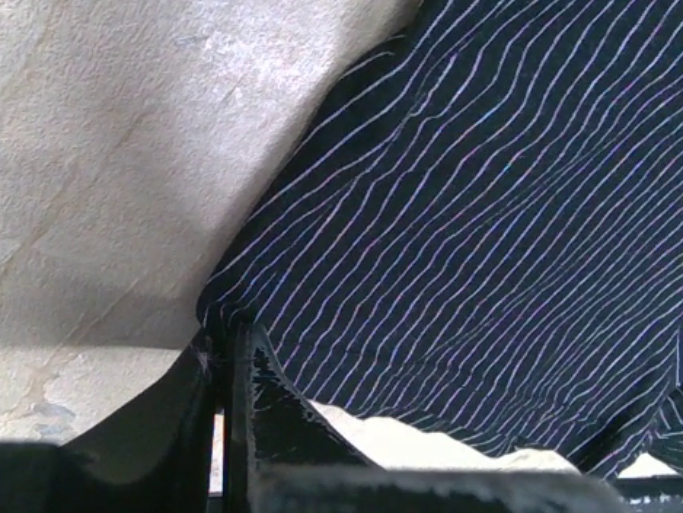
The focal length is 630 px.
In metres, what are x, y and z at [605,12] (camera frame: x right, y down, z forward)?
(0.052, -0.048, 0.128)

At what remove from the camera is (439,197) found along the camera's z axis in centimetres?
14.3

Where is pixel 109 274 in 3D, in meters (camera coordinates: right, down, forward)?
(-0.048, 0.004, 0.125)

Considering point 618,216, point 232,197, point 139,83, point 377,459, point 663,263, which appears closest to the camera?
point 139,83

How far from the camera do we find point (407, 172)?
0.444 ft

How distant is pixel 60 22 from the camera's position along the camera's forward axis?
9.0 cm

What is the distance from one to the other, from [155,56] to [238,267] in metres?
0.052

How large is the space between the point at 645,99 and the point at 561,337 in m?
0.079

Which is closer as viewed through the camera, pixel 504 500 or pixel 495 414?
pixel 504 500

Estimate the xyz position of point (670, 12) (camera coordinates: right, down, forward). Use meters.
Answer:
(0.067, -0.050, 0.133)

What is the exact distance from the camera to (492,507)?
0.034 m

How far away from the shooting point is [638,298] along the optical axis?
7.83 inches

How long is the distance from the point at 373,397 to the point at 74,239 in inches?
3.95

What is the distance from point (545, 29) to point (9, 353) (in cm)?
12.9

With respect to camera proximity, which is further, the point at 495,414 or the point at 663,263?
the point at 495,414

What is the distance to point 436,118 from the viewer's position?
0.129 m

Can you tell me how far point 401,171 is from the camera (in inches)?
5.30

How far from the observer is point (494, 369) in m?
0.198

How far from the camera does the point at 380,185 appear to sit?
13.5cm

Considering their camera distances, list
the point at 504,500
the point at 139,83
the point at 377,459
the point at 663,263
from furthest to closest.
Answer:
1. the point at 377,459
2. the point at 663,263
3. the point at 139,83
4. the point at 504,500

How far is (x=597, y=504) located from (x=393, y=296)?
125 mm

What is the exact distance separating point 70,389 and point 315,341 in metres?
0.061
